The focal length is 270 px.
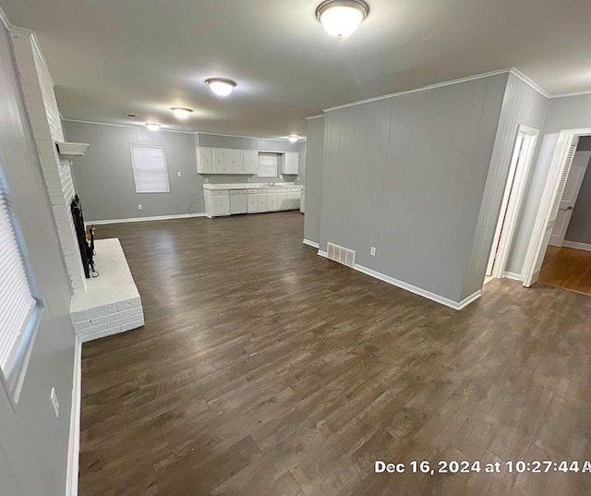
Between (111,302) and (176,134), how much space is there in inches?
253

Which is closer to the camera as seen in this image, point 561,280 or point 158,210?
point 561,280

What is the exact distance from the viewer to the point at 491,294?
3.52 metres

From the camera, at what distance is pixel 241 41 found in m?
2.09

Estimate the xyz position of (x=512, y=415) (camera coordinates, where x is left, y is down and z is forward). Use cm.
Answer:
(-146, 112, 181)

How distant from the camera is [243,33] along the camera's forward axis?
1985 mm

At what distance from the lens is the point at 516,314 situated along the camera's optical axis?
10.0 ft

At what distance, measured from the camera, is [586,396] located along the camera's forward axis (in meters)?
1.97

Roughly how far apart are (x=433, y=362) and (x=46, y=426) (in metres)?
2.50

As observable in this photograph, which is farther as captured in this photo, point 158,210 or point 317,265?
point 158,210

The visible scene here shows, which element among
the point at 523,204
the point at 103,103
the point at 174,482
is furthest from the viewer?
the point at 103,103

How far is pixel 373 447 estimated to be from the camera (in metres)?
1.57

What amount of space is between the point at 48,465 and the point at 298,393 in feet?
4.39

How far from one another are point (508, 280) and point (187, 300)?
14.6ft

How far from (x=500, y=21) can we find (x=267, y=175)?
330 inches

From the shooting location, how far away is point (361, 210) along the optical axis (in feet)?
13.4

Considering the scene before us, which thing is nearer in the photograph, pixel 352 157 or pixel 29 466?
pixel 29 466

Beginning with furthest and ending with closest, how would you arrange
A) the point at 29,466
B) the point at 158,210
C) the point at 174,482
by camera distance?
1. the point at 158,210
2. the point at 174,482
3. the point at 29,466

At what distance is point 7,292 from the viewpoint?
3.47 ft

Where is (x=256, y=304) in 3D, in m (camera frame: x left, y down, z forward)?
(0.46, 0.66, 3.15)

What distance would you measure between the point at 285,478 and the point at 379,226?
3146mm

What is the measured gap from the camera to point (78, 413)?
170cm

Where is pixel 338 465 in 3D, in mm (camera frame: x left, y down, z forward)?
(-235, 1189, 1477)
